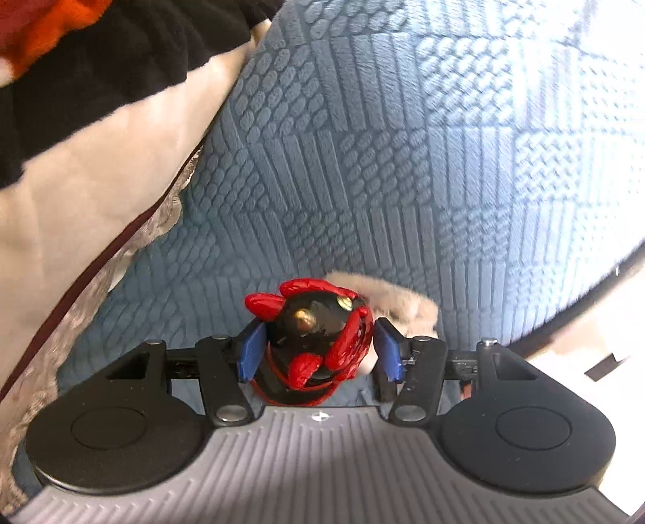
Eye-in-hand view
How far does pixel 203,66 lie from the point of view of this shot in cm? Leave out the unit.
Answer: 12.8
How much distance lies between pixel 279,205 and pixel 461,190, point to point in cm? Leave out the unit.
Answer: 13.4
What's the distance to pixel 279,205 from the camera position in cm? Leave out the unit.
Answer: 22.9
